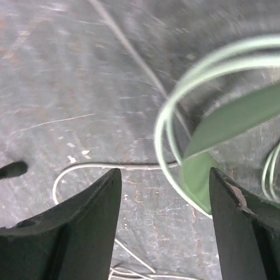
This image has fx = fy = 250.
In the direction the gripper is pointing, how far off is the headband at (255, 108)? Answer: about 3.2 cm
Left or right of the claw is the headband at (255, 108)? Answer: right
